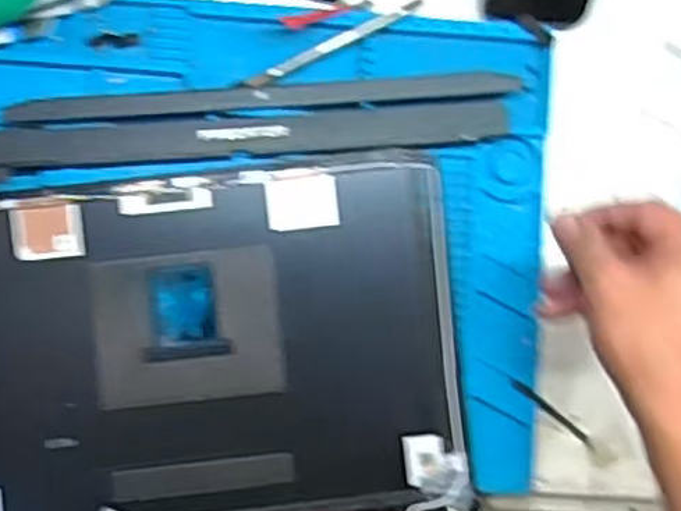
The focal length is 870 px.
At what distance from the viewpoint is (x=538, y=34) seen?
0.624 meters

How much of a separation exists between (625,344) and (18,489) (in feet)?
1.259

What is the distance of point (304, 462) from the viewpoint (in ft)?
1.925

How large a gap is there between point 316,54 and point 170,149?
4.69 inches

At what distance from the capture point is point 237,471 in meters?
0.583

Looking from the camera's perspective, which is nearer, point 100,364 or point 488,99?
point 100,364

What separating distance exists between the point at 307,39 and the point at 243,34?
4.4cm

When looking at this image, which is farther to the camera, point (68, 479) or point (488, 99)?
point (488, 99)

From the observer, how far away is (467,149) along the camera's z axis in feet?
2.026

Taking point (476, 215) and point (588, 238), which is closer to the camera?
point (588, 238)

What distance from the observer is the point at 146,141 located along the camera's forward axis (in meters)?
0.574

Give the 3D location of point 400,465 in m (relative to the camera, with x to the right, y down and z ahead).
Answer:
(0.039, 0.142, 0.598)

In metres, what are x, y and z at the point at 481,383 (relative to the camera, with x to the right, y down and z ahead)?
(0.093, 0.086, 0.606)

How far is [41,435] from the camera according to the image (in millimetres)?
560

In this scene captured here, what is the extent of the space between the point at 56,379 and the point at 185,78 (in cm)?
22.2

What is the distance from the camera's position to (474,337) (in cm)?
60.6

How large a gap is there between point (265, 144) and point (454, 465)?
0.822ft

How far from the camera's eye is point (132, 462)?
0.572 metres

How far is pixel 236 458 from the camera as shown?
1.914ft

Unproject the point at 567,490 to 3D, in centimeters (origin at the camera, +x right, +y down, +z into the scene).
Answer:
(15.3, 16.1, 62.4)

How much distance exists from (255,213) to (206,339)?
91mm
